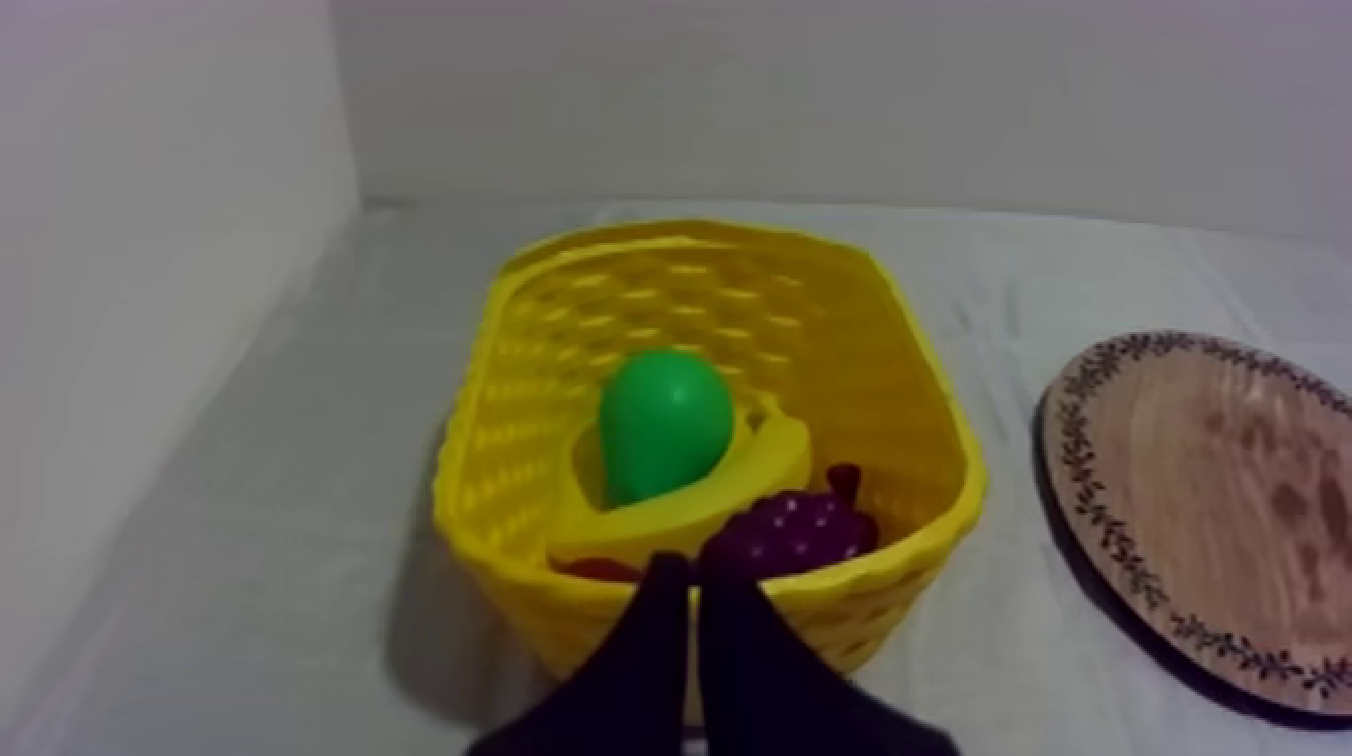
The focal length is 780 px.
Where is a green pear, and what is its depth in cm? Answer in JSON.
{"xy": [664, 425], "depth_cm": 34.5}
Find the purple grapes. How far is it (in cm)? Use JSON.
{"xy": [789, 533], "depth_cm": 29.0}
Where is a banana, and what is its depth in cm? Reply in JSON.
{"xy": [775, 459], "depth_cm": 35.0}
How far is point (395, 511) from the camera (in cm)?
39.3
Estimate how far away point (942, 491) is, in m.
0.274
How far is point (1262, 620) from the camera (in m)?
0.294
